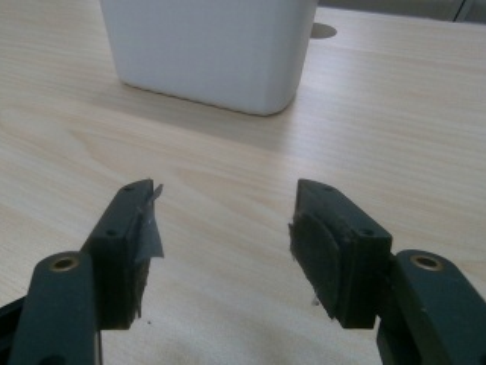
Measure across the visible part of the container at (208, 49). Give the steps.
Physical span ~ 14.1 cm
Edge pixels: (113, 57), (304, 57)
Span in the image = 304 - 113 = 191 px
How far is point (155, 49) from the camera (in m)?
0.231
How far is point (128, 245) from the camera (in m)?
0.072
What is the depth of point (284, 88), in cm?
21.6
